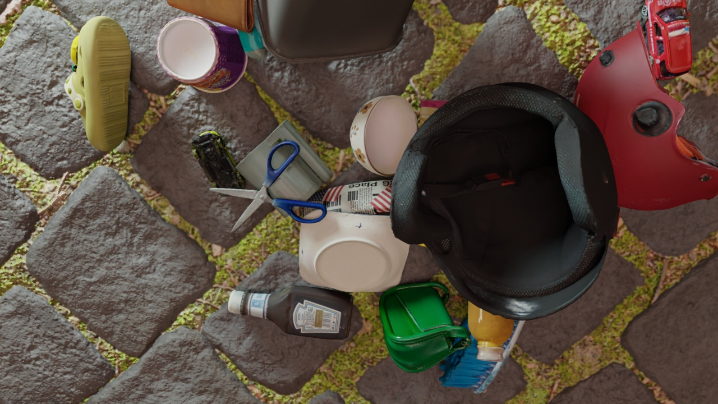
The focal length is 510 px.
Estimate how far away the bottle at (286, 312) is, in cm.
82.2
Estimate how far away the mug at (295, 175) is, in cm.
74.3
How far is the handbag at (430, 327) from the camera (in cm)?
77.0
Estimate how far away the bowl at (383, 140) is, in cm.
73.7
